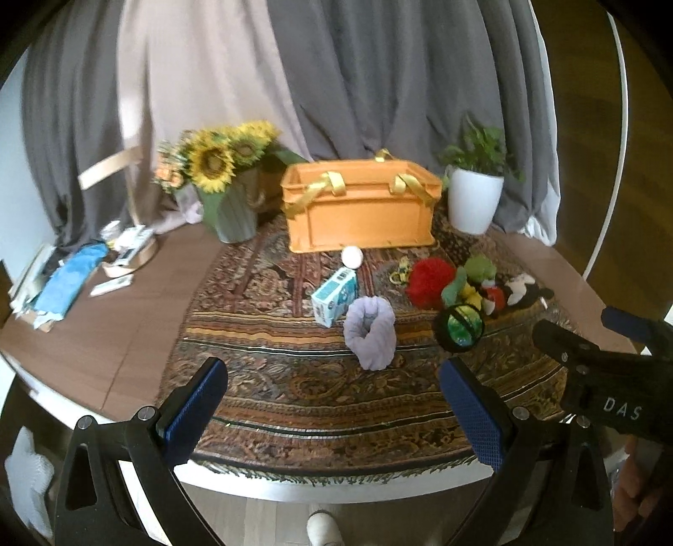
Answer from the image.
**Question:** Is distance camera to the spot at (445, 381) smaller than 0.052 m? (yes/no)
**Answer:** No.

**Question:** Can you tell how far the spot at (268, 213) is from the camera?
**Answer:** Approx. 68.1 cm.

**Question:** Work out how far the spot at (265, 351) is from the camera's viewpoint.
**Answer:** Approx. 32.0 cm.

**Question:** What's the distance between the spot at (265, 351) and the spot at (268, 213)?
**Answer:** Approx. 46.9 cm.

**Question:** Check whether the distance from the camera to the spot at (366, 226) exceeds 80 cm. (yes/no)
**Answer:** No.

